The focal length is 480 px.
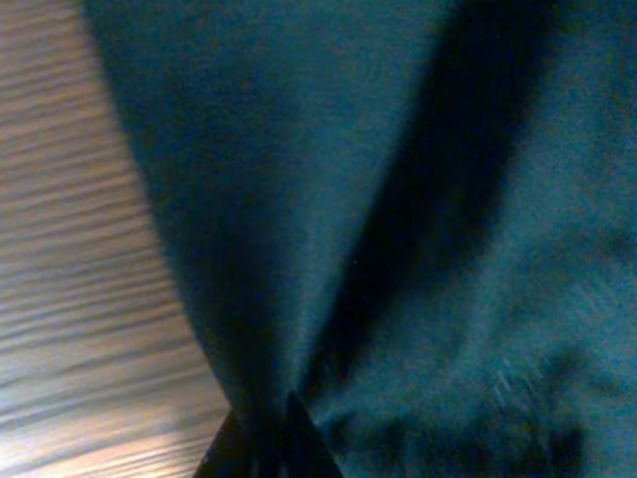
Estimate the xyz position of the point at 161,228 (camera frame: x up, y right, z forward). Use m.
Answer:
(0.002, -0.032, 0.094)

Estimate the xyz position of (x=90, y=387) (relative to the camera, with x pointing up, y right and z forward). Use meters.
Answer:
(-0.032, -0.049, 0.097)

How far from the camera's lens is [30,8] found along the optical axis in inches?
3.23

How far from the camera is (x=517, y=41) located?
4.25 inches

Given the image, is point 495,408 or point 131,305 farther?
point 495,408

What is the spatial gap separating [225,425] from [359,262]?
0.149 feet

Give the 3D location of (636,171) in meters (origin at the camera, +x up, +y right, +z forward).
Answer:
(0.016, 0.076, 0.123)

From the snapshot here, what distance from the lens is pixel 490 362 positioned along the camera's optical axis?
0.119 metres

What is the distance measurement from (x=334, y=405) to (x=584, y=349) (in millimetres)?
66

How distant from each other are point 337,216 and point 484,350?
0.049 m

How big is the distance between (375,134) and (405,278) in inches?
1.27

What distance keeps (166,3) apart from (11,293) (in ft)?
0.210

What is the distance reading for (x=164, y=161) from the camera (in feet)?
0.301

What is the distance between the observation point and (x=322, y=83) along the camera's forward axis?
0.319ft

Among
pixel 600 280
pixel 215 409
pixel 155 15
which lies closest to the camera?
pixel 155 15

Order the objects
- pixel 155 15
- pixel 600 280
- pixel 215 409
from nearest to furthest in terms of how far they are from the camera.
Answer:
pixel 155 15, pixel 215 409, pixel 600 280

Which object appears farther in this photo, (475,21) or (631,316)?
(631,316)

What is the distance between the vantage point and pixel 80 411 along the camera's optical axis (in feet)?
0.318

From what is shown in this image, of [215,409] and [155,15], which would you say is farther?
[215,409]

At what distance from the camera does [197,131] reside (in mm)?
92

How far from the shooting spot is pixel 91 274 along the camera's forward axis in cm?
9.3

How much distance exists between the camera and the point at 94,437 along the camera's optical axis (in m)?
0.099

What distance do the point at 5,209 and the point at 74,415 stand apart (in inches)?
1.80
